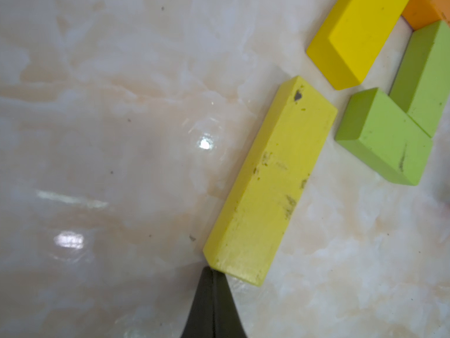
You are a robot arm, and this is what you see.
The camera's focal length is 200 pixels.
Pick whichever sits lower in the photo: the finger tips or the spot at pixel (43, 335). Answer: the spot at pixel (43, 335)
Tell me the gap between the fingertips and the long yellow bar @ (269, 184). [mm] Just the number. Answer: 51
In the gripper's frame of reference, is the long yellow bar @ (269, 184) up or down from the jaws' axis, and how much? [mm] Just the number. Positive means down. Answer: -43
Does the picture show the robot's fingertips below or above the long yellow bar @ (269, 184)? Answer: below
